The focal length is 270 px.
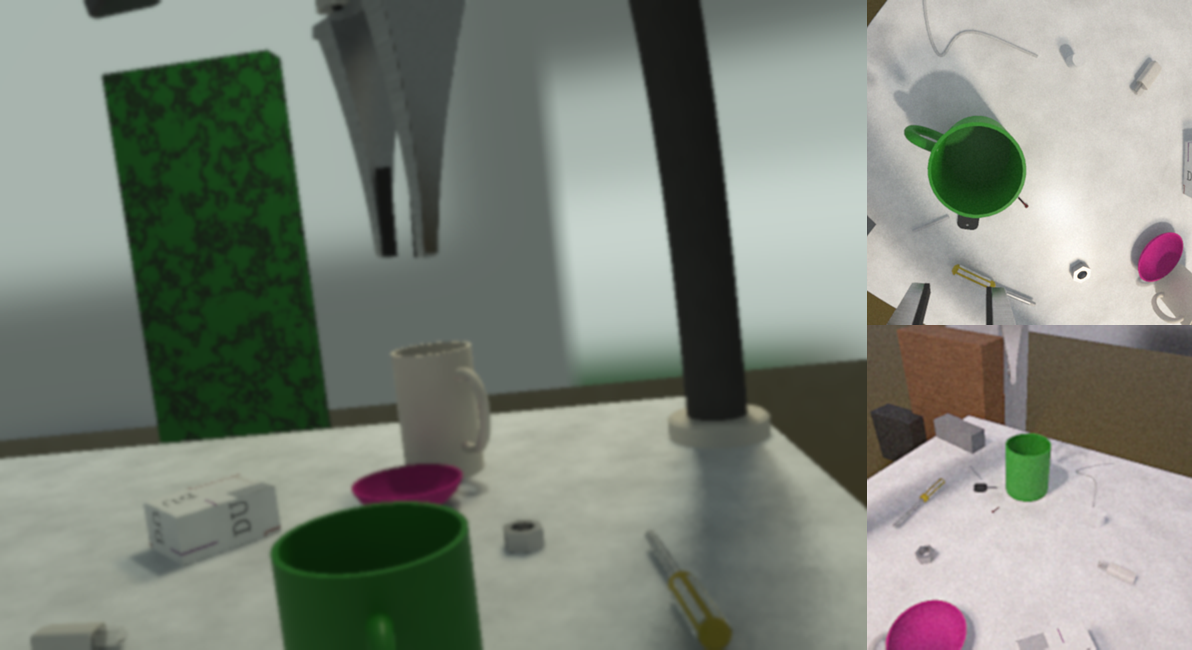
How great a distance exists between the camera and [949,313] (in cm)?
36.4

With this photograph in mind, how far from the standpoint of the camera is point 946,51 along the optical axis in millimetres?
279

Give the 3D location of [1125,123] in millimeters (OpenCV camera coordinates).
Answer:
(129, -50, 343)

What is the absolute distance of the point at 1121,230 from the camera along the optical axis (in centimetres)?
37.9

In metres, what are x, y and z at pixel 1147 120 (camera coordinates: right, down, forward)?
(0.165, -0.056, 0.348)

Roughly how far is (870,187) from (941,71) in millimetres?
173

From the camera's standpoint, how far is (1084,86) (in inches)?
12.65

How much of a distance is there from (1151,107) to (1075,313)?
0.342 m

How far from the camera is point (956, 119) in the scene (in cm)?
30.2

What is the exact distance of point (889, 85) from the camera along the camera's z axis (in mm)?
278

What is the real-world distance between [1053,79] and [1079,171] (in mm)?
119

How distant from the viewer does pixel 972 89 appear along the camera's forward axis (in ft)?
0.977

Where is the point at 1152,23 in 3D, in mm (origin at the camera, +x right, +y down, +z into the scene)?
(179, -190, 319)

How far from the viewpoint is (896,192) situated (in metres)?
0.308

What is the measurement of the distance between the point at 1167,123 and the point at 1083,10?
0.193 metres

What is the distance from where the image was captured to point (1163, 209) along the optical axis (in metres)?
0.387
